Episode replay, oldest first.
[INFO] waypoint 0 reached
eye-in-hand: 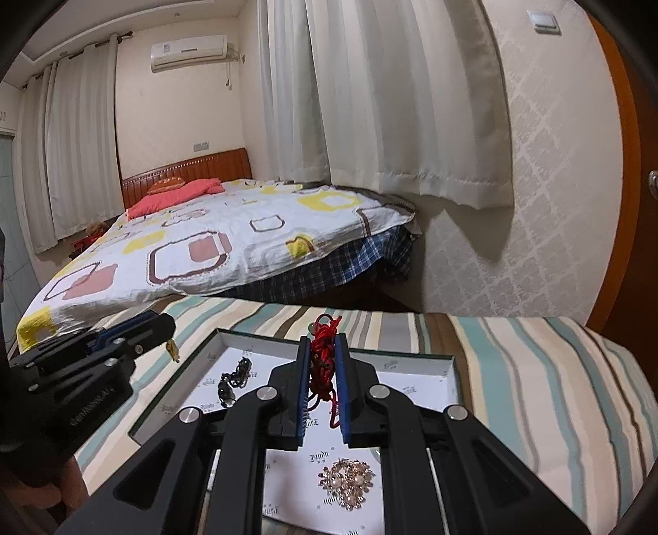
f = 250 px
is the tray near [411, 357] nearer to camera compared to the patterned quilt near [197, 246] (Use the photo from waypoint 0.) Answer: yes
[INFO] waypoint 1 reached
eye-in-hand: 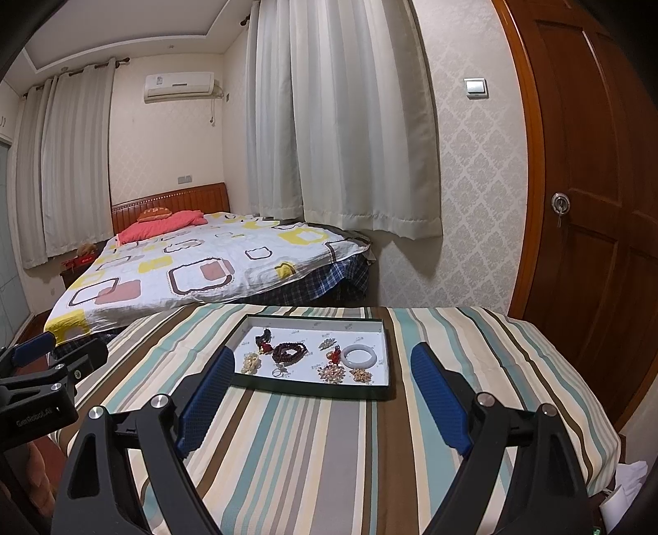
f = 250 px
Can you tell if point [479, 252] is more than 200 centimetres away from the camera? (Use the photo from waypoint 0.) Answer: no
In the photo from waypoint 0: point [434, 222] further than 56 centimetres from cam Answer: yes
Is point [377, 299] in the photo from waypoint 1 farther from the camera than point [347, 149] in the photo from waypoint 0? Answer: yes
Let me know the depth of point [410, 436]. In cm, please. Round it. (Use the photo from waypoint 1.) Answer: 29
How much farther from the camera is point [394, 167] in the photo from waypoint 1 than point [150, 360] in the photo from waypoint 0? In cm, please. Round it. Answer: 60
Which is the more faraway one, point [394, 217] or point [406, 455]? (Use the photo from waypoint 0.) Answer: point [394, 217]
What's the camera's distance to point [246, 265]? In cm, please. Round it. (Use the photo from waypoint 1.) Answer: 99
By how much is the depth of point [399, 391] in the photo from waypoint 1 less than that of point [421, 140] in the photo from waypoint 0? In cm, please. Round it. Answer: 34
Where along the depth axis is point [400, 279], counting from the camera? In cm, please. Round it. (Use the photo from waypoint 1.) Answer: 116
